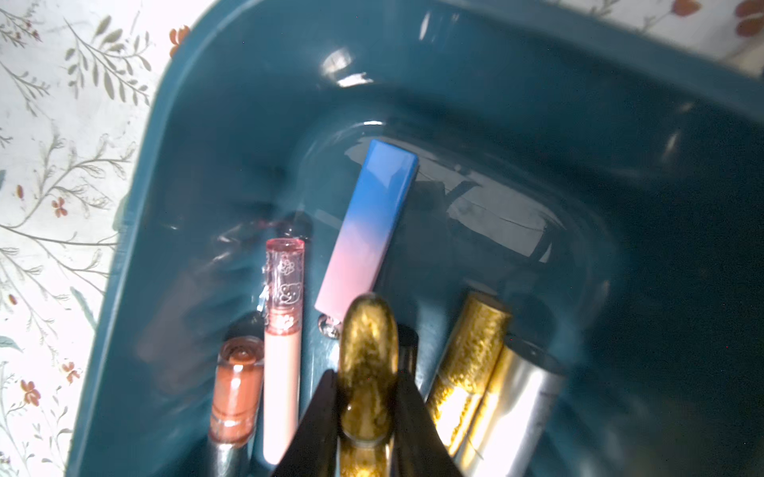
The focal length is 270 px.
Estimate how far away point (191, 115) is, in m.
0.068
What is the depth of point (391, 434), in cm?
7.6
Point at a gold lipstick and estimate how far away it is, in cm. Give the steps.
Location: (367, 373)
Edge pixels: (338, 384), (395, 386)
Size in pixels = √((395 − 338)² + (386 − 384)²) = 57 px
Physical size ≈ 1.7 cm
Depth = focal length × physical size / size in pixels = 270 × 1.7 / 57 = 8.1 cm
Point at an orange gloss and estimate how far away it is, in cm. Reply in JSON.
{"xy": [242, 351], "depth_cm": 13.2}
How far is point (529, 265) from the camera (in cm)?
10.9
